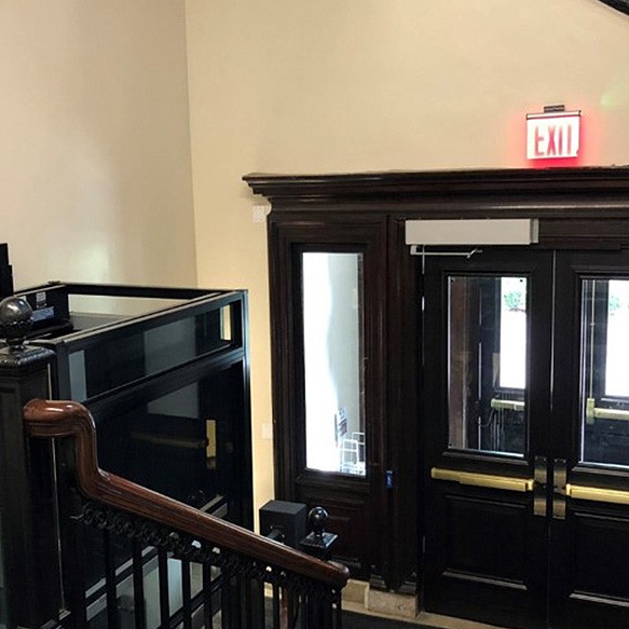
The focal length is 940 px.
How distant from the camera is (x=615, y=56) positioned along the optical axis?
485 centimetres

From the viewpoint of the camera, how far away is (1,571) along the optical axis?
2321 mm

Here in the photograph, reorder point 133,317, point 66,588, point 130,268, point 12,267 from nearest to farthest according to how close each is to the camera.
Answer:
point 66,588 < point 133,317 < point 12,267 < point 130,268

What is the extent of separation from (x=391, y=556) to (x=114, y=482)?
12.0 feet

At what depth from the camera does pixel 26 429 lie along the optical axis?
2.17m

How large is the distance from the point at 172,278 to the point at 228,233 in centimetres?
48

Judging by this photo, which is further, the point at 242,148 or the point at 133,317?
the point at 242,148

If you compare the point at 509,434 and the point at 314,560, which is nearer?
the point at 314,560

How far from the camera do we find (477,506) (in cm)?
560

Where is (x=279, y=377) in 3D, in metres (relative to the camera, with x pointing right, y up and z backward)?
(-0.22, -0.39, -5.82)

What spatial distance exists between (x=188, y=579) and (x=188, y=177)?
3506 mm

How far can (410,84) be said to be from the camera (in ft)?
17.4

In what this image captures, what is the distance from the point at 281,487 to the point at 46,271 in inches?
86.1

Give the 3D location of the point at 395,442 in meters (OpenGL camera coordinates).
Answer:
(0.48, -0.77, -5.61)

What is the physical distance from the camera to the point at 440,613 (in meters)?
5.75

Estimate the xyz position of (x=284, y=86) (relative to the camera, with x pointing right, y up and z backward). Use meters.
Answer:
(-0.18, 1.35, -5.60)

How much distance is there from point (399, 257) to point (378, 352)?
1.89 ft

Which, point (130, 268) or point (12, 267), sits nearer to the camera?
point (12, 267)

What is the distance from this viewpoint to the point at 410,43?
5278mm

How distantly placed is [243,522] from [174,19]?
3182 millimetres

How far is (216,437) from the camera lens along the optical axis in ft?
12.5

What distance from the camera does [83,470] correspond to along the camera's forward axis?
7.34ft

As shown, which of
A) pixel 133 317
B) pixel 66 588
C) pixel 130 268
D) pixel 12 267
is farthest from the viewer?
pixel 130 268
